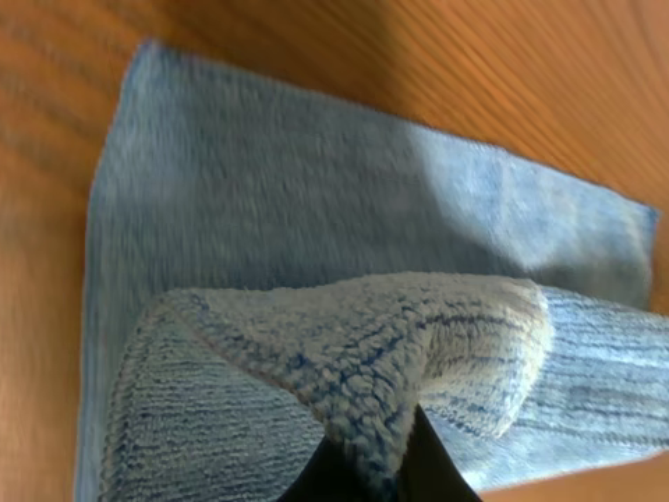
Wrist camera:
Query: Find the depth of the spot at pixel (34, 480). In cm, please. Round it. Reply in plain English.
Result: Measured from the camera, the spot at pixel (34, 480) is 12 centimeters away.
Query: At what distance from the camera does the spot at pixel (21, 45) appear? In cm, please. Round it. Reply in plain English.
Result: The spot at pixel (21, 45) is at a depth of 12 centimeters.
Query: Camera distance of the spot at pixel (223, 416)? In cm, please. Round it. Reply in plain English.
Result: The spot at pixel (223, 416) lies at roughly 12 centimeters from the camera.
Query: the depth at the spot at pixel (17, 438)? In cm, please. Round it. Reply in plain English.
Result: The spot at pixel (17, 438) lies at roughly 12 centimeters from the camera.
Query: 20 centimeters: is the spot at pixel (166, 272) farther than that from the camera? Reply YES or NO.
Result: NO
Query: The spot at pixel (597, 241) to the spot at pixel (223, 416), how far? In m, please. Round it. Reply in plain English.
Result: Straight-line distance, the spot at pixel (597, 241) to the spot at pixel (223, 416): 0.22 meters.
